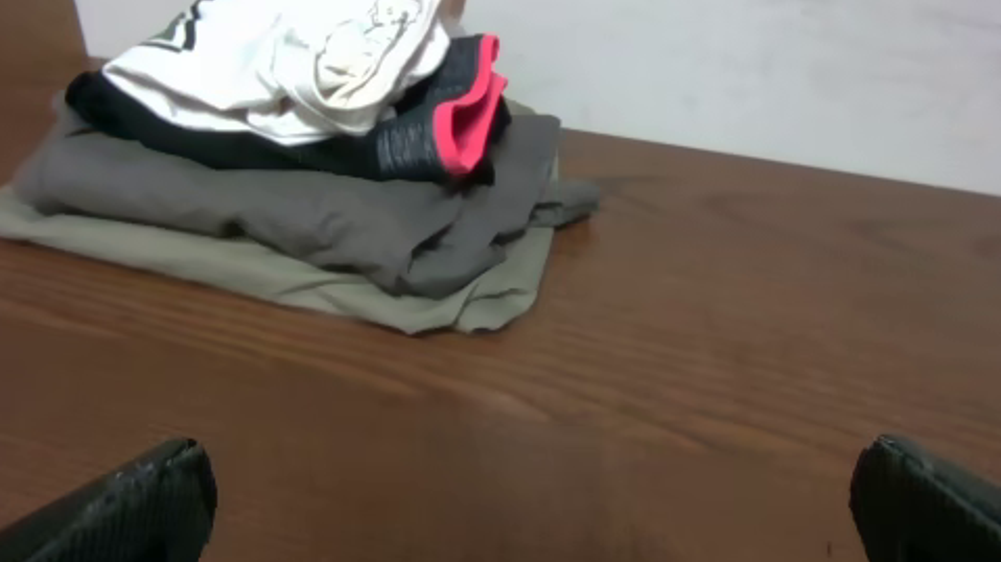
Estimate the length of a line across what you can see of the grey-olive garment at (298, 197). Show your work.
Real size ≈ 35.2 cm
Opposite edges: (13, 185), (591, 210)
Apparent size = √((591 - 13)² + (210 - 185)²) = 579 px
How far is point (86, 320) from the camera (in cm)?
34.9
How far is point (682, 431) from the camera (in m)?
0.325
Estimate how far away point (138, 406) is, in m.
0.305
